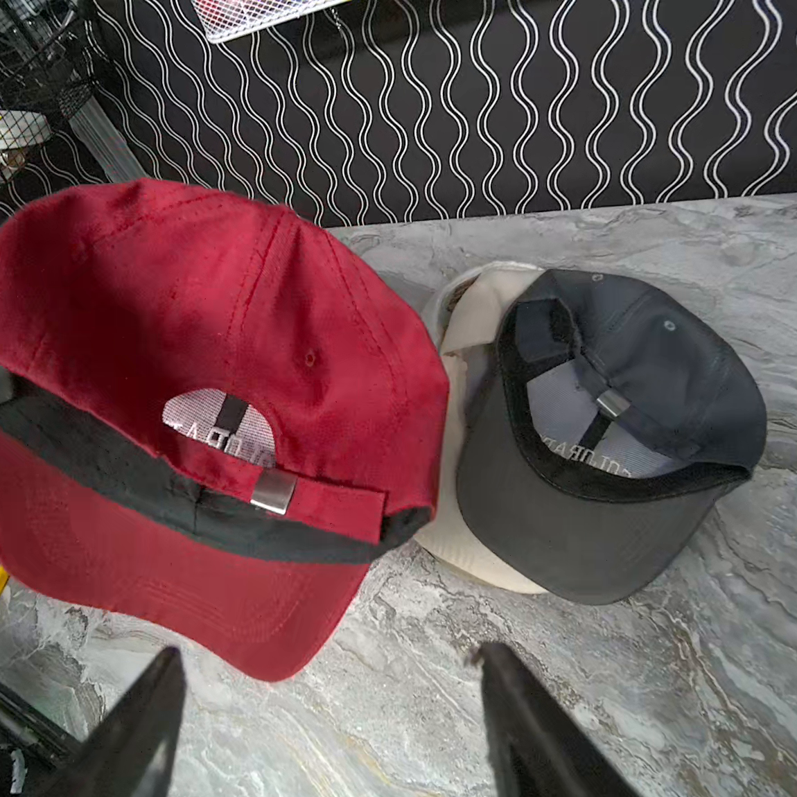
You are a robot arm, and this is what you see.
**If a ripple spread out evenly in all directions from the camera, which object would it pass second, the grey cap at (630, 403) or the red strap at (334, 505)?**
The grey cap.

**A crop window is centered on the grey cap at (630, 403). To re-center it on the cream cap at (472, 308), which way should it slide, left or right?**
Left.

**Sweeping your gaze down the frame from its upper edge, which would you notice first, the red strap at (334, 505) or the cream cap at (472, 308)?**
The cream cap.

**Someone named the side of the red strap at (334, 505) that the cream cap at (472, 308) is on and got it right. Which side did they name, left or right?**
Right.

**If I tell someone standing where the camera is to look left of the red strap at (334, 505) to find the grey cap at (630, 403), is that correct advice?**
No.

